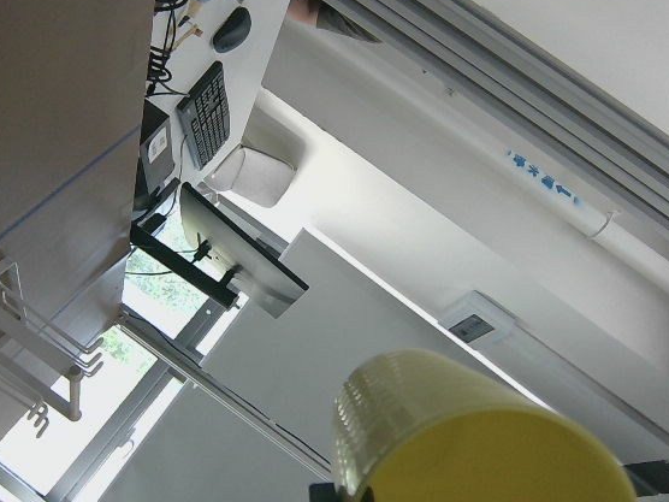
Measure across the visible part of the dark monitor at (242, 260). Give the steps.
Actual size ~ 31.5 cm
Opposite edges: (180, 207), (291, 303)
Size in the image = sqrt((291 - 180)**2 + (303 - 207)**2) = 147 px
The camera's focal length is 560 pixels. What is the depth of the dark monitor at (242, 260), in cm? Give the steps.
Distance from the camera = focal length * actual size / size in the image = 560 * 31.5 / 147 = 120.0 cm
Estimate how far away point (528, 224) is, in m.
2.45
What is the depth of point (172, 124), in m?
1.23
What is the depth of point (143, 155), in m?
1.00
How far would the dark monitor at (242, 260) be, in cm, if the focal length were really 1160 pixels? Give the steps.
Distance from the camera = focal length * actual size / size in the image = 1160 * 31.5 / 147 = 248.6 cm
